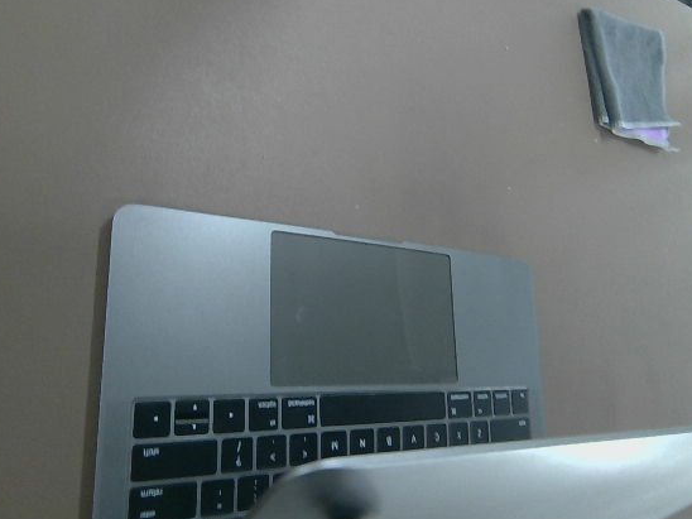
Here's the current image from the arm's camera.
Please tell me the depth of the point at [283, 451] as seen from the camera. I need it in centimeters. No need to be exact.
The distance between the lens and the point at [283, 451] is 31 centimeters.
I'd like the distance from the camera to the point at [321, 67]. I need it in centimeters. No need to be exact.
Measured from the camera, the point at [321, 67] is 38 centimeters away.
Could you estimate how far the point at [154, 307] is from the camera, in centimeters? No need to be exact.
The point at [154, 307] has a depth from the camera of 28 centimeters.
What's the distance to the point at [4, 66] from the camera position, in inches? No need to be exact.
From the lens, the point at [4, 66] is about 11 inches away.
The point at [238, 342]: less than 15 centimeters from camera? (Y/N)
N
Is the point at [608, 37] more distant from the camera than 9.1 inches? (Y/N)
Y
